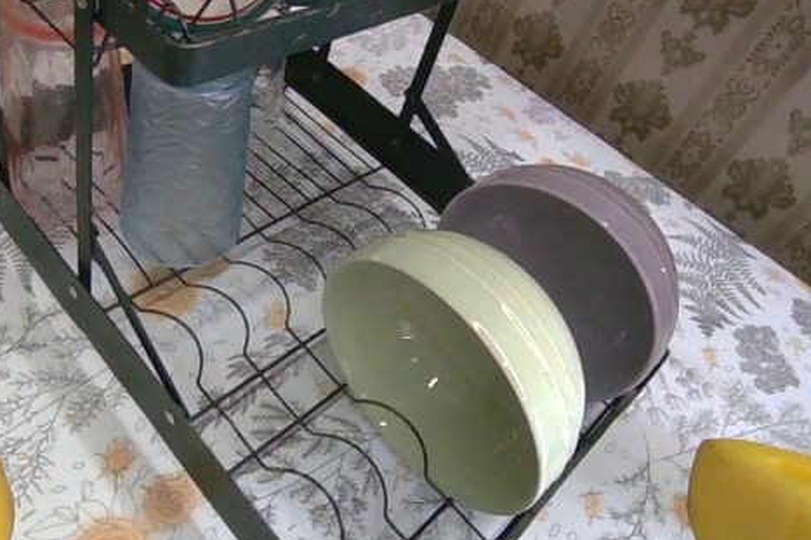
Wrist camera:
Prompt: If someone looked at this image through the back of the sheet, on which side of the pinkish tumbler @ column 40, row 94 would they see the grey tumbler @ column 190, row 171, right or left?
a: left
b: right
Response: a

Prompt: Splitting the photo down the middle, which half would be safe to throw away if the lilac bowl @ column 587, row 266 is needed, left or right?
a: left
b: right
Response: a

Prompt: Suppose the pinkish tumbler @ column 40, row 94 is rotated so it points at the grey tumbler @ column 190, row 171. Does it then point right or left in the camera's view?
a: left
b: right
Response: b

